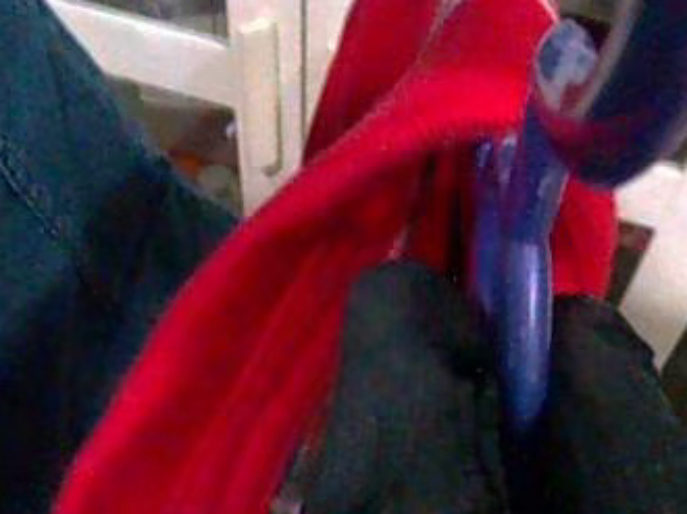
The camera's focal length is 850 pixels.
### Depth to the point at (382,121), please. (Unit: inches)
Looks like 3.9 inches.

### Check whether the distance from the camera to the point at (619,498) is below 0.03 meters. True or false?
false

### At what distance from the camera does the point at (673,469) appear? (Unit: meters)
Around 0.061 meters.

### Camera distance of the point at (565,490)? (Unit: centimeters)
Approximately 6.4 centimeters.

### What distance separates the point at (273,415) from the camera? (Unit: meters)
I'd say 0.111 meters.

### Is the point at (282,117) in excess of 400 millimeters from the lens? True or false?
true

